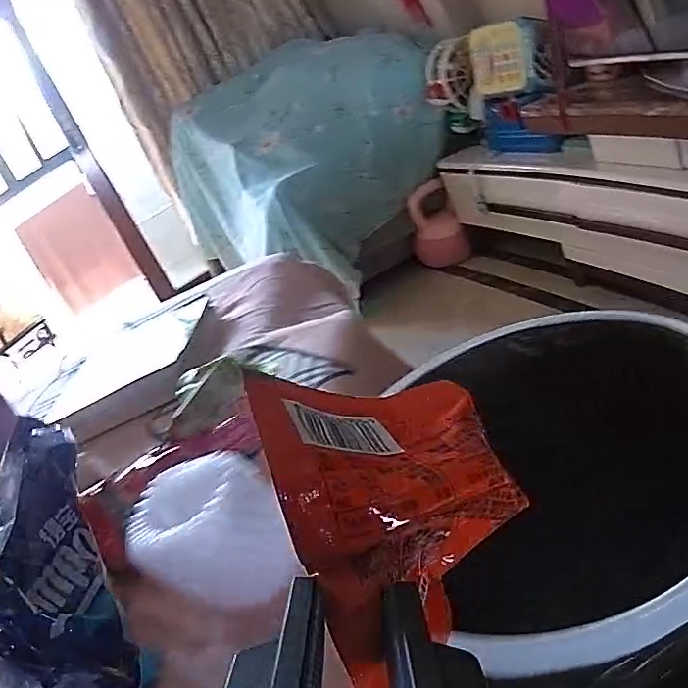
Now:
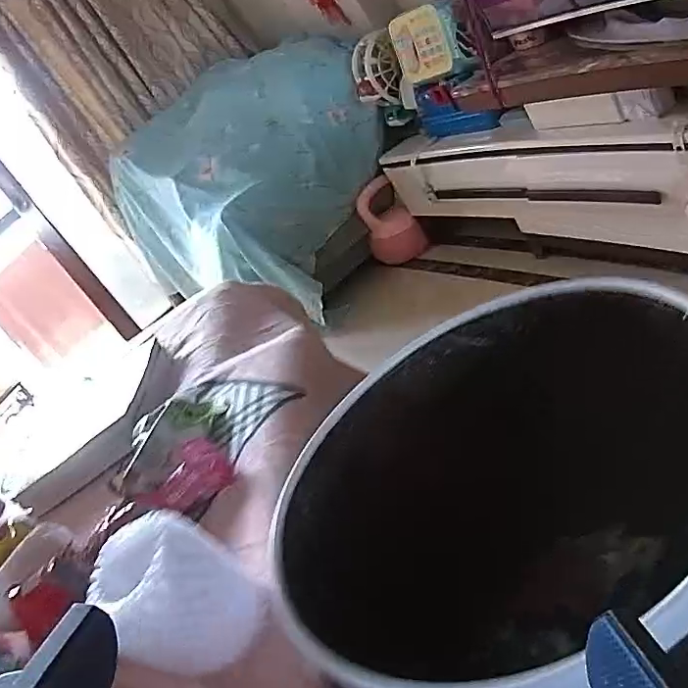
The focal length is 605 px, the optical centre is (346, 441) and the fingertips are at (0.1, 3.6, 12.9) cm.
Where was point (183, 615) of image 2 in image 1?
[227, 552]
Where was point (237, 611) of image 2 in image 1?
[279, 556]
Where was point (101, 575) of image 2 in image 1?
[149, 505]
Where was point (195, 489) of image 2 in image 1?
[242, 442]
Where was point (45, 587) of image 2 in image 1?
[87, 507]
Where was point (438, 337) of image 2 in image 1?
[494, 340]
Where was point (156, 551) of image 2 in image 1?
[218, 486]
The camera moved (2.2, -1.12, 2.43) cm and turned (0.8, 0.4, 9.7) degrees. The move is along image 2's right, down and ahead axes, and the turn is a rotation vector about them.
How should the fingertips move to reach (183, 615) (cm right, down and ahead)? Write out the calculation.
Same point in image 1: (227, 552)
Lens distortion: too large to triangulate
Depth by eye ≈ 21.7 cm
Right of the camera ≈ -6.2 cm
Down from the camera ≈ 6.6 cm
From the fingertips = (right, down, depth) - fingertips = (-6.2, 6.6, 21.7) - (0.1, 3.6, 12.9) = (-6.3, 3.0, 8.8) cm
Is that point where the fingertips would close? no
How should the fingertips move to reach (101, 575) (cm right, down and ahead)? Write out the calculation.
Same point in image 1: (149, 505)
Lens distortion: too large to triangulate
Depth by eye ≈ 26.0 cm
Right of the camera ≈ -11.4 cm
Down from the camera ≈ 6.3 cm
From the fingertips = (right, down, depth) - fingertips = (-11.4, 6.3, 26.0) - (0.1, 3.6, 12.9) = (-11.5, 2.7, 13.1) cm
Is that point where the fingertips would close? no
